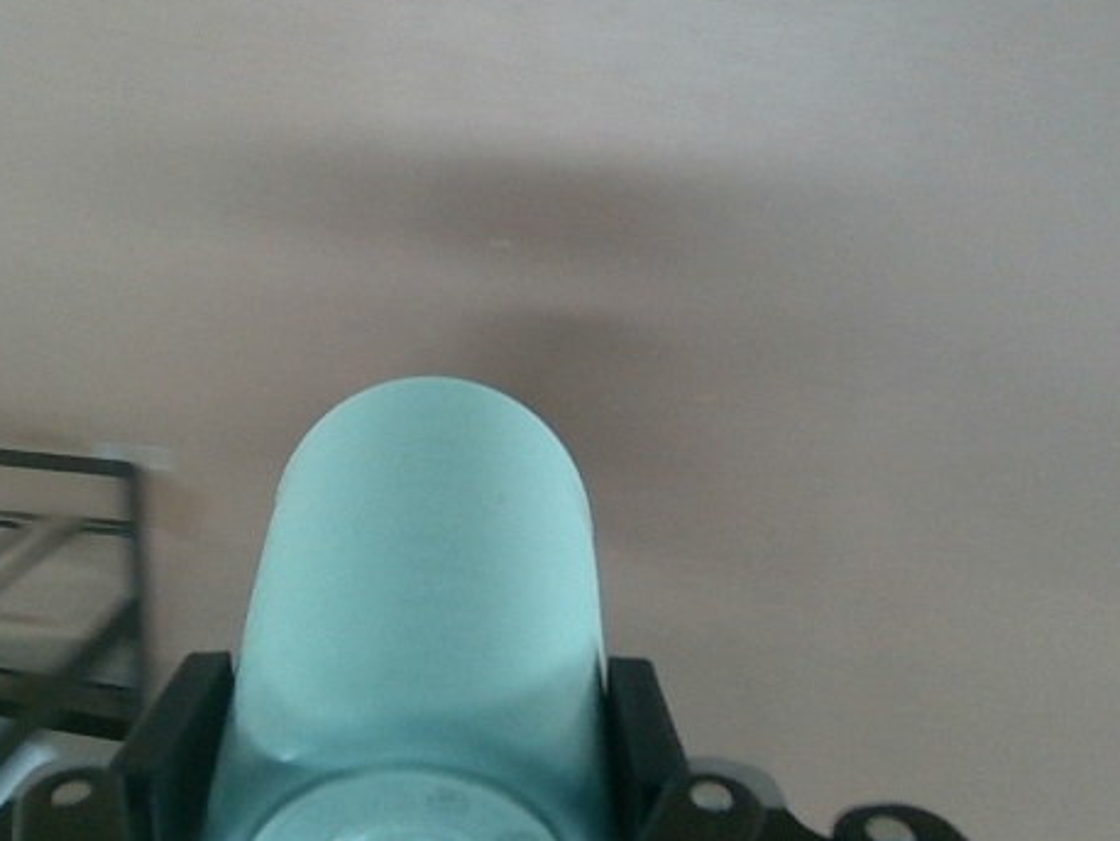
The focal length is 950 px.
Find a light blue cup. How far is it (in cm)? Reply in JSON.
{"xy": [409, 793], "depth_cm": 11.6}
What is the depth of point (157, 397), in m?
0.389
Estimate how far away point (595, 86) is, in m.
0.339
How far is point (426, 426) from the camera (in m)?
0.177
